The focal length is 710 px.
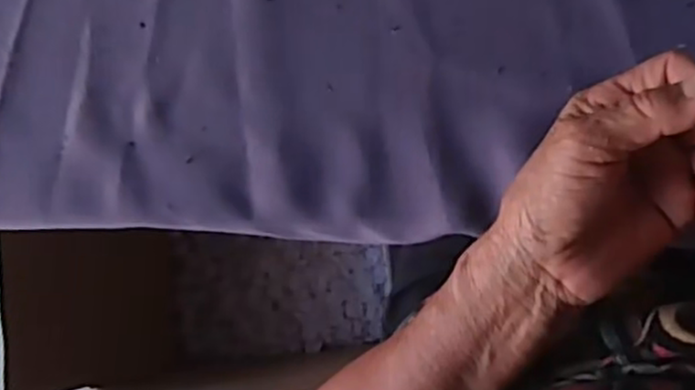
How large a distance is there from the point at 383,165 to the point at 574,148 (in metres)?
0.12

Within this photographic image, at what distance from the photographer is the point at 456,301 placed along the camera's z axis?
30.2cm

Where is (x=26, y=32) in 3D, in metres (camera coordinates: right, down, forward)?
(-0.181, -0.093, 0.431)

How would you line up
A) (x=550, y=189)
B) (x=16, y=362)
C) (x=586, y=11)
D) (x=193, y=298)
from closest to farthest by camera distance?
(x=550, y=189), (x=586, y=11), (x=16, y=362), (x=193, y=298)

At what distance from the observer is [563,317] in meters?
0.29

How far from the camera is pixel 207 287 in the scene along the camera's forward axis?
0.96 m

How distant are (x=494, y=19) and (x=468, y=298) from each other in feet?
0.49

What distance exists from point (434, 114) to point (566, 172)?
107 mm

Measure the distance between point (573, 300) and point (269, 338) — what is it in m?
0.67

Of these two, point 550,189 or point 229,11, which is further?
point 229,11

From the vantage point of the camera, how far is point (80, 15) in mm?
421

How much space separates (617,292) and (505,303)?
7.6cm

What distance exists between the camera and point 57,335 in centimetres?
72.8

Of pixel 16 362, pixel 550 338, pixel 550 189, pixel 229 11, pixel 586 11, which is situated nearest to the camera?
pixel 550 189

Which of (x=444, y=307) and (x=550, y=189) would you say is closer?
(x=550, y=189)

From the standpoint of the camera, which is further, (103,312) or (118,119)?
(103,312)

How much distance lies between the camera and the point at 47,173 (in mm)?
419

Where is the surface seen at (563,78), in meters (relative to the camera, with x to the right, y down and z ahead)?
(0.108, -0.058, 0.345)

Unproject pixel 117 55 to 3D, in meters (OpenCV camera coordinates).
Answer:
(-0.125, -0.078, 0.412)

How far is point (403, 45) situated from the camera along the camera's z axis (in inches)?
14.57

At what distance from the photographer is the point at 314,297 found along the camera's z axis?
88.3 centimetres

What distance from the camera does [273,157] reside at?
384 mm

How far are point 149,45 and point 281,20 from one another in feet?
0.25
